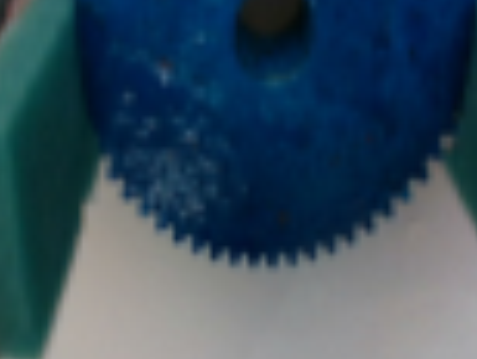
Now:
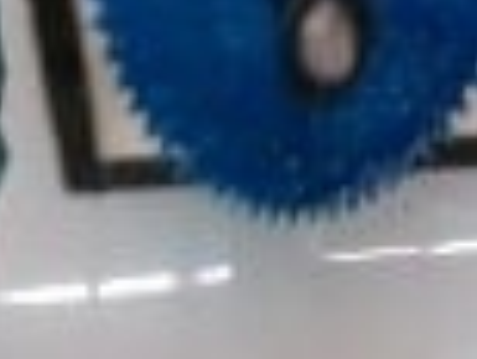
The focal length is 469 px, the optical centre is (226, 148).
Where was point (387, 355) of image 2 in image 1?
out of view
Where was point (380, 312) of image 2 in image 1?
out of view
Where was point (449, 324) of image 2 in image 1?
out of view
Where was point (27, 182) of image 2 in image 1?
out of view
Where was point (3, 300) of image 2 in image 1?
out of view
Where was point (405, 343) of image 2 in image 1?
out of view
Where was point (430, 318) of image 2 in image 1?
out of view
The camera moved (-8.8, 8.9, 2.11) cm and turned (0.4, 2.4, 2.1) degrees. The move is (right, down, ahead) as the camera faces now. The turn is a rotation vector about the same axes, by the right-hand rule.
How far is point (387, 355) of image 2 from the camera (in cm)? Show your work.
Match in image 1: out of view, so can't triangulate
Depth: about 32.7 cm
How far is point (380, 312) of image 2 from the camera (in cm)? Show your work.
Match in image 1: out of view, so can't triangulate
Depth: about 30.9 cm
